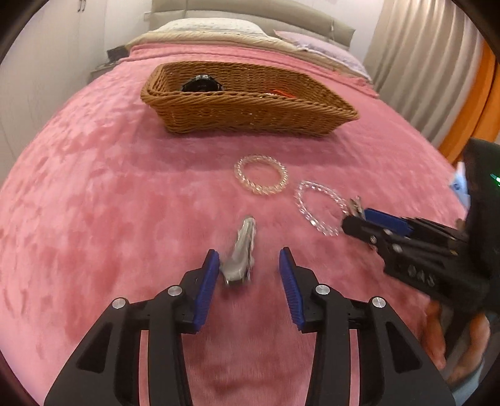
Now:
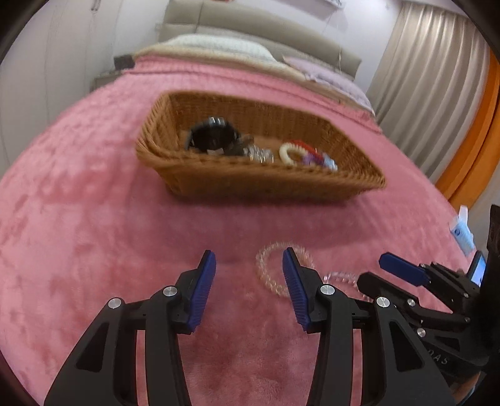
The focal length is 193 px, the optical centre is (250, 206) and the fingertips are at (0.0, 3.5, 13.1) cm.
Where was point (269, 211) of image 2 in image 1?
[249, 138]
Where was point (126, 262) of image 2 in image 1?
[132, 174]
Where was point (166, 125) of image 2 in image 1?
[163, 85]
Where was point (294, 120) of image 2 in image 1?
[275, 77]
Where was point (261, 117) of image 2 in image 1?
[244, 76]
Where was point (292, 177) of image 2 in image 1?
[266, 101]
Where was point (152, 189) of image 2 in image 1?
[153, 131]
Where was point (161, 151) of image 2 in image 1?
[159, 92]
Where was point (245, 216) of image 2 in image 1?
[227, 142]
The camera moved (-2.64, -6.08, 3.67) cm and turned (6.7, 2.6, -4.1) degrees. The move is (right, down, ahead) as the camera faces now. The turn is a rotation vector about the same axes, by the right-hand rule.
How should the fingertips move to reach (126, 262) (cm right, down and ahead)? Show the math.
Same point in image 1: (132, 174)
Lens distortion: too large to triangulate
Depth ≈ 11.4 cm
Right of the camera ≈ -9.0 cm
Down from the camera ≈ 4.1 cm
Offset = (right, down, depth) - fingertips = (-9.0, 4.1, 11.4) - (0.0, 3.5, 13.1) = (-9.0, 0.6, -1.7) cm
Would closing now pinch that exact spot? no
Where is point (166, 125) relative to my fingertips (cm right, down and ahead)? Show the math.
Same point in image 1: (163, 85)
Lens distortion: too large to triangulate
Depth ≈ 18.5 cm
Right of the camera ≈ -9.2 cm
Down from the camera ≈ -9.0 cm
Offset = (right, down, depth) - fingertips = (-9.2, -9.0, 18.5) - (0.0, 3.5, 13.1) = (-9.2, -12.5, 5.4) cm
Would closing now pinch that exact spot? no
